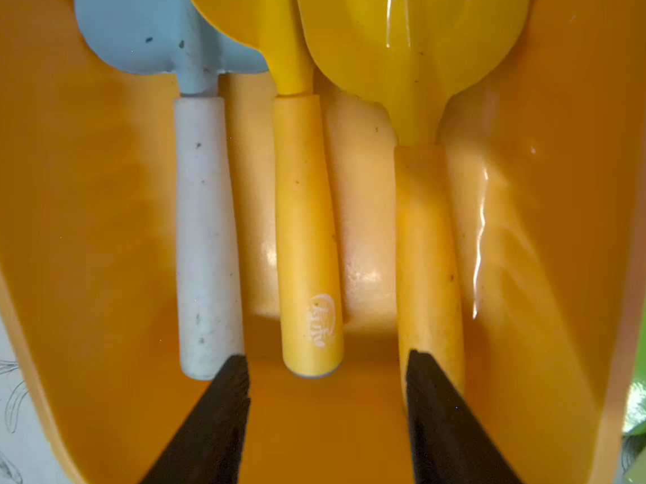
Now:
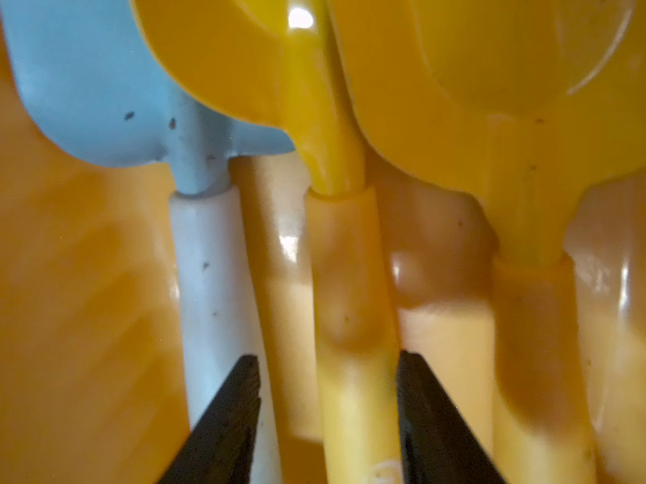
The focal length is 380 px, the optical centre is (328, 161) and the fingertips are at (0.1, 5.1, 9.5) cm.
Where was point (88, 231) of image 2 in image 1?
[113, 125]
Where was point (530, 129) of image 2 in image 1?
[415, 58]
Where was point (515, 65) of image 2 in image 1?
[404, 15]
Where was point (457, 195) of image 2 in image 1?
[373, 105]
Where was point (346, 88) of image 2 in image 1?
[301, 24]
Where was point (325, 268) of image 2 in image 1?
[284, 146]
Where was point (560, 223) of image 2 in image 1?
[435, 119]
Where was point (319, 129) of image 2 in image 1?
[283, 52]
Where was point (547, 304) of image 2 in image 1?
[424, 169]
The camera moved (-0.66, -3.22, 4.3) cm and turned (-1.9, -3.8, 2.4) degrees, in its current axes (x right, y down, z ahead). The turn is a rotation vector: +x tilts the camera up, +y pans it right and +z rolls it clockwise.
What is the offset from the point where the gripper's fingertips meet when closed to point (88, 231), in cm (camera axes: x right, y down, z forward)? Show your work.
In image 1: (113, 125)
Lens distortion: small
With the camera's turn undone = (113, 125) rotated by (1.9, 3.8, -2.4) degrees = (143, 122)
Disparity in y = 122 - 231 = -109 px
Pixels from centre = 122 - 161 = -39 px
Depth = (focal length * move down - pixels from centre * move ahead) / disparity = (380 * (-3.22) - (-39) * 4.3) / (-109) = (-1223.6 - (-167.7)) / (-109) = -1055.9 / (-109) = 9.7 cm
Right of the camera = (x - centre x) * depth / focal length = (88 - 328) * 9.7 / 380 = -6.1 cm
Down from the camera = (y - centre y) * depth / focal length = (231 - 161) * 9.7 / 380 = 1.8 cm
Offset = (right, down, depth) - fingertips = (-6.1, 1.8, 9.7) - (0.1, 5.1, 9.5) = (-6.2, -3.3, 0.2) cm
If I closed now, would that point be between the fingertips? no
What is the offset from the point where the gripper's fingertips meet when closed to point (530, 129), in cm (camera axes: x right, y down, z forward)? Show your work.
In image 1: (415, 58)
Lens distortion: small, but non-square pixels can throw off triangulation
Depth ≈ 8.0 cm
Right of the camera = (x - centre x) * depth / focal length = (530 - 328) * 8.0 / 380 = 4.3 cm
Down from the camera = (y - centre y) * depth / focal length = (129 - 161) * 8.0 / 380 = -0.7 cm
Offset = (right, down, depth) - fingertips = (4.3, -0.7, 8.0) - (0.1, 5.1, 9.5) = (4.2, -5.8, -1.5) cm
If I closed now, would that point be between the fingertips? no
